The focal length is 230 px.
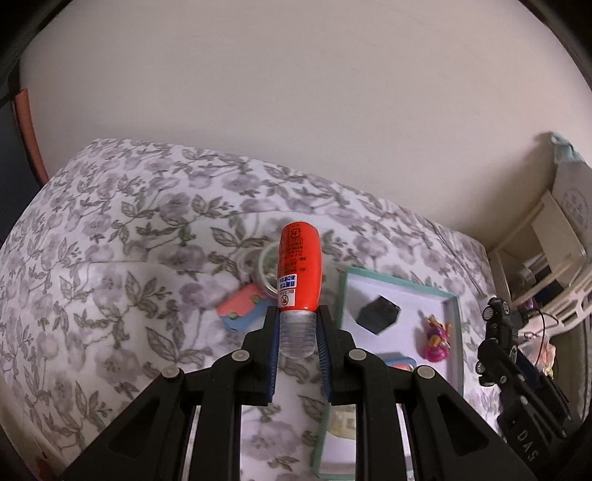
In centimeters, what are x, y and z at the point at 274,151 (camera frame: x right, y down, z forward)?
(-4.6, -22.9, 46.8)

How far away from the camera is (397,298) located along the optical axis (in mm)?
346

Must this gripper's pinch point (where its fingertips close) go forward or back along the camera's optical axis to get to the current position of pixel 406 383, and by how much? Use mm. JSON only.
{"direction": "back", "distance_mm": 68}

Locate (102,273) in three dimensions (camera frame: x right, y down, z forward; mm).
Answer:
(-299, 30, 259)

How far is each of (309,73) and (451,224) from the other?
0.507 m

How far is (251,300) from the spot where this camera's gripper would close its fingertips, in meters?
0.163

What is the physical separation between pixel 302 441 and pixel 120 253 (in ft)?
1.251

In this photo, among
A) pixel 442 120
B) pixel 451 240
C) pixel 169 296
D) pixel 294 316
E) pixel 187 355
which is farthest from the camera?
pixel 451 240

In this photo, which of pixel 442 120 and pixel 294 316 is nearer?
pixel 294 316

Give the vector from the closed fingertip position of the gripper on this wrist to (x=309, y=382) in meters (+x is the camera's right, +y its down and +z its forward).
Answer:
(0.018, 0.126, 0.123)

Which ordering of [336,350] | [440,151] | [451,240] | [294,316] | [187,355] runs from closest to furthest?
[336,350] → [294,316] → [187,355] → [440,151] → [451,240]

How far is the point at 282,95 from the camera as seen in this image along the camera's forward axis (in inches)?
14.62

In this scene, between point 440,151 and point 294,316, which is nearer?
point 294,316

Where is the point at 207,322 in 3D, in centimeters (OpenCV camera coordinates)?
(-11.4, 8.8, 27.1)

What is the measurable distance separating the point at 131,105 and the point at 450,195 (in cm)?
87.5

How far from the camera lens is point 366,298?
335 millimetres

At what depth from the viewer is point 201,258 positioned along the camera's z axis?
0.320 m

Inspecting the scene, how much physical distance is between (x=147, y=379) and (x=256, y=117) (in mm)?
503

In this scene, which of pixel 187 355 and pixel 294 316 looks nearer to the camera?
pixel 294 316

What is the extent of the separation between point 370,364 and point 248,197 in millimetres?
387

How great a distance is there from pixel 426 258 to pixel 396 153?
229 mm

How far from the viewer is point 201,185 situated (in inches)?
15.94

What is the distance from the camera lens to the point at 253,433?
20.3 cm

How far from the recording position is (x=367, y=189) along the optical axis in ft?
1.614

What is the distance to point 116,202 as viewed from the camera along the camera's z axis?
34.3 centimetres

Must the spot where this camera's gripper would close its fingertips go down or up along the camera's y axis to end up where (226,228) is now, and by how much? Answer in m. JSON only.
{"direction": "up", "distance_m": 0.078}

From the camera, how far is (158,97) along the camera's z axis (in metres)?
0.387
